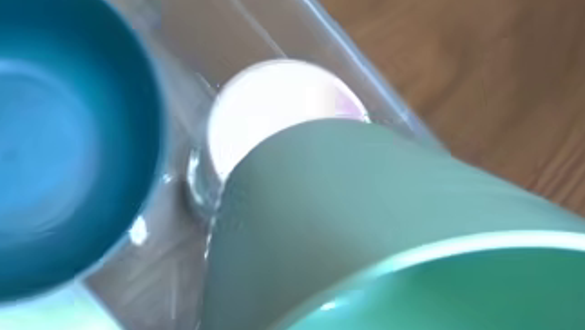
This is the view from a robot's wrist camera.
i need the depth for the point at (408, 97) 439 millimeters.
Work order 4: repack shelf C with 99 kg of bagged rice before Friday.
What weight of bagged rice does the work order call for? The work order calls for 99 kg of bagged rice.
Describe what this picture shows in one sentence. A blurry close-up shows a pale green cup, a round blue container and a bright white round item with clear plastic over a brown wood-grain surface.
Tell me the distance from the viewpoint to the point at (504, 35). 476 millimeters.
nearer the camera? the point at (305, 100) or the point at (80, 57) The point at (305, 100).
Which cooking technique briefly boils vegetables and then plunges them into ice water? Blanching
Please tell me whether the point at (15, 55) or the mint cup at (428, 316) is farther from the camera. The point at (15, 55).
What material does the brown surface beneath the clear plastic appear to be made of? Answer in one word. Wood
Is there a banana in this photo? No, there is no banana in view.
